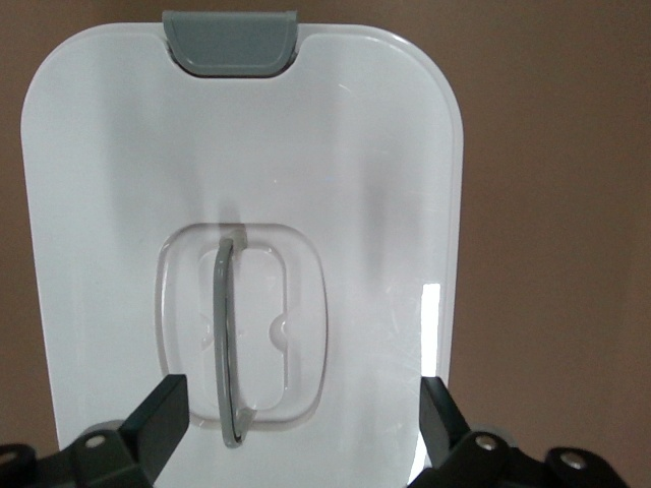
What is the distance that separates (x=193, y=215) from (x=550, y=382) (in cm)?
37.1

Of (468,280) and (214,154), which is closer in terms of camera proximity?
(214,154)

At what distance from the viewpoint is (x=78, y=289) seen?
0.222 m

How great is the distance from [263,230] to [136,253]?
0.072 metres

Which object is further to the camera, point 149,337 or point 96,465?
point 149,337

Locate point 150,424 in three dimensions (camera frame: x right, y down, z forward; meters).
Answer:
(-0.055, 0.054, 0.120)

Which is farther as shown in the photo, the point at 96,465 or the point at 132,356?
the point at 132,356

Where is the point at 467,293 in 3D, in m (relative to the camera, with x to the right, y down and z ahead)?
(0.130, 0.042, 0.370)

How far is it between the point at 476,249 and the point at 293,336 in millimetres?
214

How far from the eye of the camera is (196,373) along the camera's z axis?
0.763 ft

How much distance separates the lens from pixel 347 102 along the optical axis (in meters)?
0.195

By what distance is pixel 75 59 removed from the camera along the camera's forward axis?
195 millimetres

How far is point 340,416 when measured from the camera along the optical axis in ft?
0.769

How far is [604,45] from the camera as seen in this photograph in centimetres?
33.2

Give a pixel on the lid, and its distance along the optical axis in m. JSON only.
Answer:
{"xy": [387, 183], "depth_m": 0.204}

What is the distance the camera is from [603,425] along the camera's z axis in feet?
1.287

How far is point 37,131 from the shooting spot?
20.4cm

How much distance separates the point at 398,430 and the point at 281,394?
7.3 centimetres
